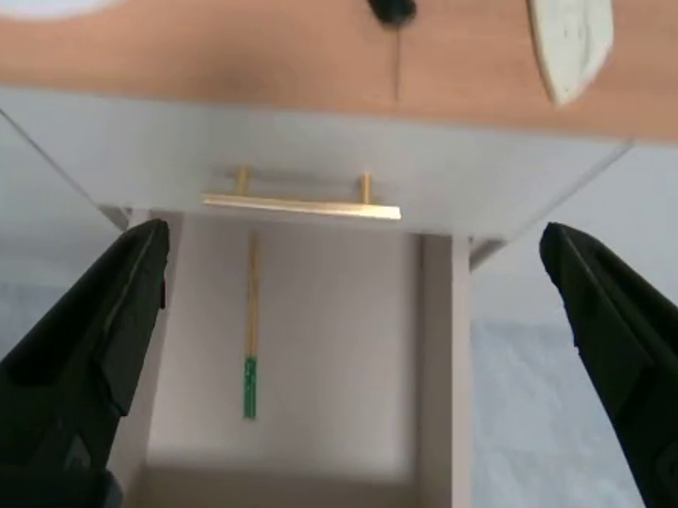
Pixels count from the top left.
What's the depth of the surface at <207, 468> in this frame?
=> 58 cm
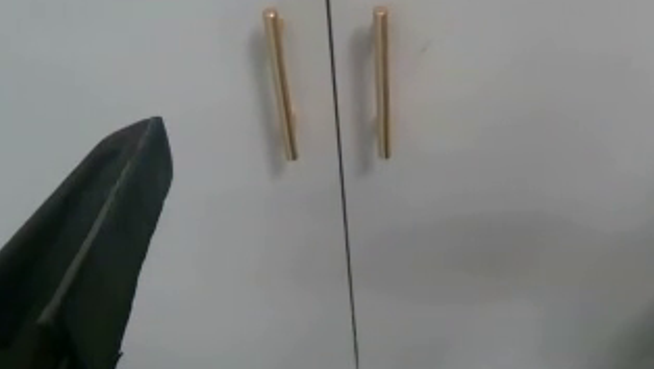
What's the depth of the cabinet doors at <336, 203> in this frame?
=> 68 cm
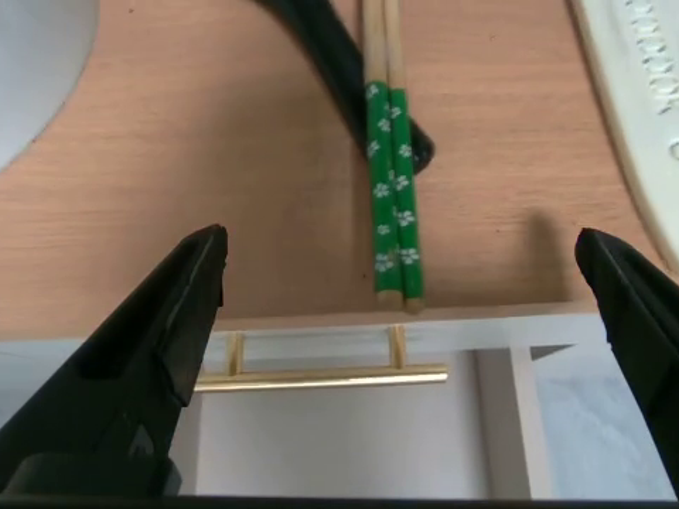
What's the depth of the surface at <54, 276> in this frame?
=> 17 cm
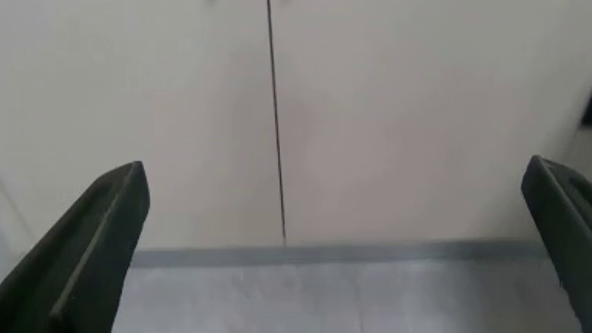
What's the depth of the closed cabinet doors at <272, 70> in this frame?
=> 62 cm
